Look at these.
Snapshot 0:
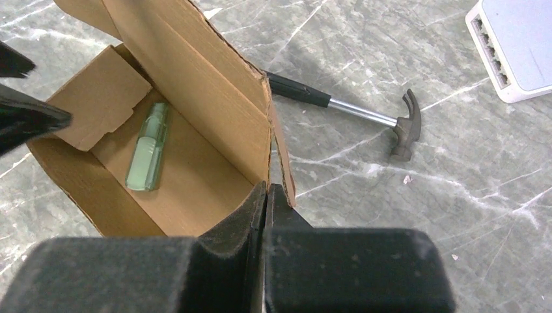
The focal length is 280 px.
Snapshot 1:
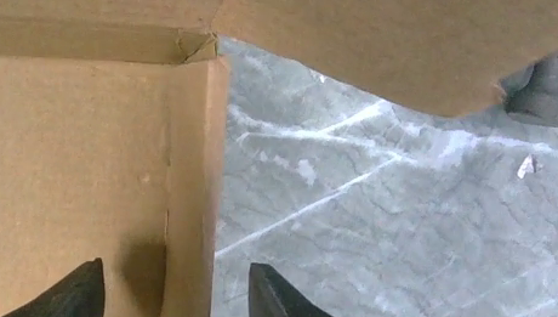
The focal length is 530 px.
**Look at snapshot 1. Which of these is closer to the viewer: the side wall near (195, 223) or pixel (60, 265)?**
the side wall near (195, 223)

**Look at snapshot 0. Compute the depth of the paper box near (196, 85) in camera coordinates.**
171 millimetres

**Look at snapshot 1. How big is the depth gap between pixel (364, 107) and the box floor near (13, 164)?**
37 millimetres

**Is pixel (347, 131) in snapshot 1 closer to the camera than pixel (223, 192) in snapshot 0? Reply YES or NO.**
YES

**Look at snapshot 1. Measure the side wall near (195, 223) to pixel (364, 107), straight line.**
78 millimetres

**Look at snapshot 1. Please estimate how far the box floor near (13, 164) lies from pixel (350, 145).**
108 millimetres

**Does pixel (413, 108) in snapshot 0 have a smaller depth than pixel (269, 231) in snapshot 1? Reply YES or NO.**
NO

